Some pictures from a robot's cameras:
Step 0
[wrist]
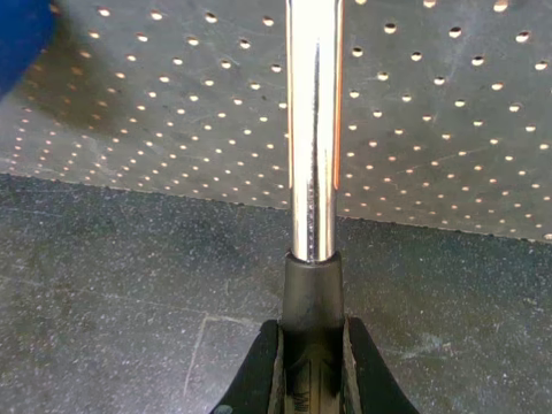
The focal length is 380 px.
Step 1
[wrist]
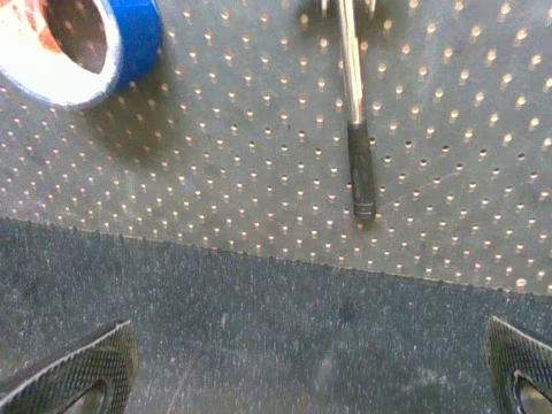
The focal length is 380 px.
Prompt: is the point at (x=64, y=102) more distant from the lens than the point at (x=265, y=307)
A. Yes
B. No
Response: B.

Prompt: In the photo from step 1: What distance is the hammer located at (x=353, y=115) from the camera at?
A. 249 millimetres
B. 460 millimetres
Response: A.

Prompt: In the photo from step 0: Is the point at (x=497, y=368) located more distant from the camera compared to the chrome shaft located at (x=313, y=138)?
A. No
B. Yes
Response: B.

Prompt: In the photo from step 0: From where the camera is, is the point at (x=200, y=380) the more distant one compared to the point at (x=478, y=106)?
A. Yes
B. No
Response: A.

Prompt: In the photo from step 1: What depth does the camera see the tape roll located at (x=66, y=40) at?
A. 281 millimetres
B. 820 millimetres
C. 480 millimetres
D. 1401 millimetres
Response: A.

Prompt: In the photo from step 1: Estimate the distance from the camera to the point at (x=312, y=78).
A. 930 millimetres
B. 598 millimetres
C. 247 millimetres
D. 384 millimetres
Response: C.

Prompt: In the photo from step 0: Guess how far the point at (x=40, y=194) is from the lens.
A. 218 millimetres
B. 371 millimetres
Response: B.

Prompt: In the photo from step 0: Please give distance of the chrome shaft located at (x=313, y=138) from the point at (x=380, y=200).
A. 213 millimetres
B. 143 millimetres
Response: A.

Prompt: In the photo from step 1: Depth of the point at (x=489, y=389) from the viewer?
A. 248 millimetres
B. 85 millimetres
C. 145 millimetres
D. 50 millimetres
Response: A.

